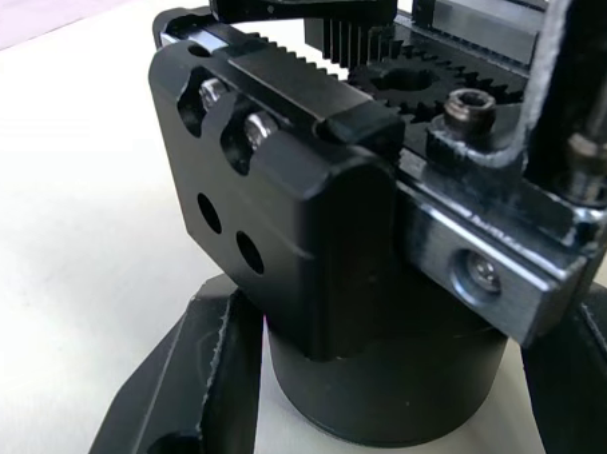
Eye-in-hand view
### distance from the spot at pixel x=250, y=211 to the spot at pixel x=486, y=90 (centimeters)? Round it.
Around 4 cm, point to point.

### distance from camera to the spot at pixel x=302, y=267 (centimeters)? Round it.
6 cm, roughly.

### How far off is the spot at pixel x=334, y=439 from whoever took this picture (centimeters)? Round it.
Estimated at 10 cm.

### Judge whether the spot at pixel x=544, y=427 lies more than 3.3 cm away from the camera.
Yes.

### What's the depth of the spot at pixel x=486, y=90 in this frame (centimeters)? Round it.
Maybe 8 cm.

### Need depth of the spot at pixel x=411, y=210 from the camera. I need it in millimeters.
Depth: 60 mm.

